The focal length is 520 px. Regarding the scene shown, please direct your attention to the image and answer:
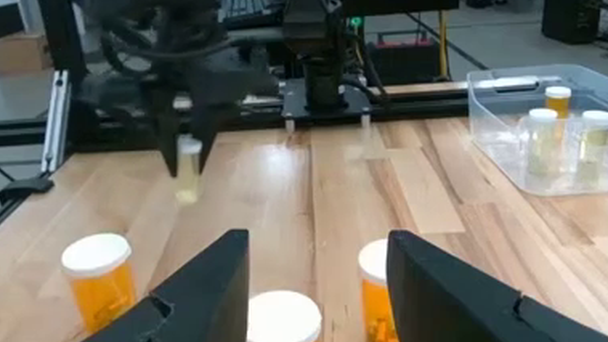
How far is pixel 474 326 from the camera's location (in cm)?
7.1

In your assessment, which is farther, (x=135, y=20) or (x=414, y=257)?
(x=135, y=20)

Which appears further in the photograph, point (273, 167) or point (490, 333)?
point (273, 167)

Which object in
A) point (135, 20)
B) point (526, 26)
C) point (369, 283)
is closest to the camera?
point (369, 283)

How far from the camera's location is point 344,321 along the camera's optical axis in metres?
0.364

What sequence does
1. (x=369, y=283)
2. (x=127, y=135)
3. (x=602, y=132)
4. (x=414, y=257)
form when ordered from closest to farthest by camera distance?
(x=414, y=257) → (x=369, y=283) → (x=602, y=132) → (x=127, y=135)

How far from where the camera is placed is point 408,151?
25.11 inches

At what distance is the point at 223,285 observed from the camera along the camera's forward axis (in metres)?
0.078

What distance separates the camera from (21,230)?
1.677 ft

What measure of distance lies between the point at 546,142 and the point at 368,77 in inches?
15.15

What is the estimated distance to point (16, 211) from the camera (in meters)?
0.550

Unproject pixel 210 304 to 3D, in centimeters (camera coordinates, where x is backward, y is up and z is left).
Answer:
(-7.1, -1.8, 1.3)

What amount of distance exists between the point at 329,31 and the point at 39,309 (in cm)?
47.1

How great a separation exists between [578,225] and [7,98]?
3.974 metres

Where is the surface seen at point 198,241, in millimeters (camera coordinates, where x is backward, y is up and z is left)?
(-474, -64, 97)

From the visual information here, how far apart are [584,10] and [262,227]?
4.195 metres

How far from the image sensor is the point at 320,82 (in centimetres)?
73.7

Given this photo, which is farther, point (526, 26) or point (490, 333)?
point (526, 26)

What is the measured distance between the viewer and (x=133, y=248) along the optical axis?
47.1 cm

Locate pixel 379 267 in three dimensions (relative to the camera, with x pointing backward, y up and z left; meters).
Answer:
(-0.308, -0.056, -0.043)

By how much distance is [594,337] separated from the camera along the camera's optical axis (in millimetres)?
65

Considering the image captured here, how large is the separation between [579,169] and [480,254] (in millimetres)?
155

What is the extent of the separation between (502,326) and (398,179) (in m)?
0.507
